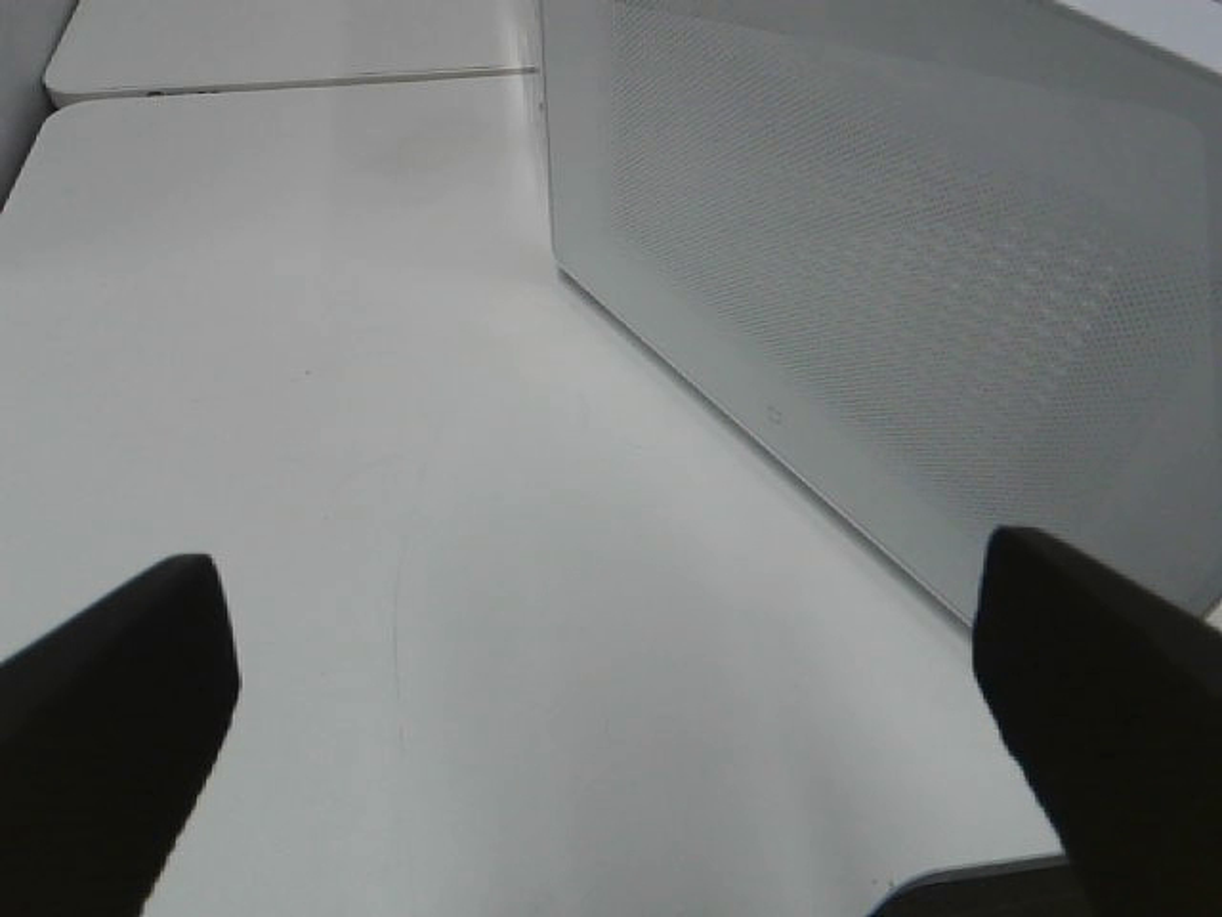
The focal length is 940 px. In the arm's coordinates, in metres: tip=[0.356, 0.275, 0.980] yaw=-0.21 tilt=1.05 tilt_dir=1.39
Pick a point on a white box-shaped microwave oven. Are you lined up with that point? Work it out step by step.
White box-shaped microwave oven: at (913, 230)
Where the gripper would land if it went straight down: below the image
Error right in the image ≈ 0.099 m
Error up in the image ≈ 0.194 m
Image right, in the arm's axes = (cos(yaw), sin(yaw)) = (cos(-0.21), sin(-0.21)) = (0.978, -0.208)
Image up, in the arm's axes = (-sin(yaw), cos(yaw)) = (0.208, 0.978)
Move = error right × image right + error up × image up = 0.099 × (0.978, -0.208) + 0.194 × (0.208, 0.978) = (0.137, 0.169) m
Target = tip + move = (0.356, 0.275) + (0.137, 0.169) = (0.493, 0.444) m
Length of the move = √(0.137² + 0.169²) = 0.218 m
Lined up (within 0.02 m)? 0.218 ≥ 0.02, so no
